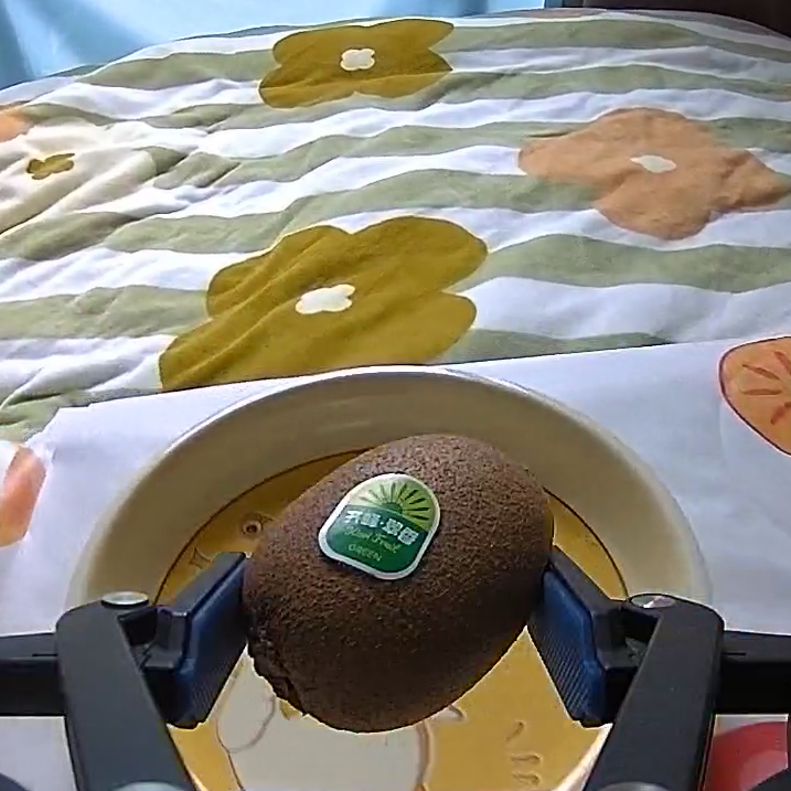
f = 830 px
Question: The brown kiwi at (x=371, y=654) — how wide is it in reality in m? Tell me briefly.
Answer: 0.056 m

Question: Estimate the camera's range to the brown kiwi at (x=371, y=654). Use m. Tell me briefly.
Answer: Around 0.120 m.

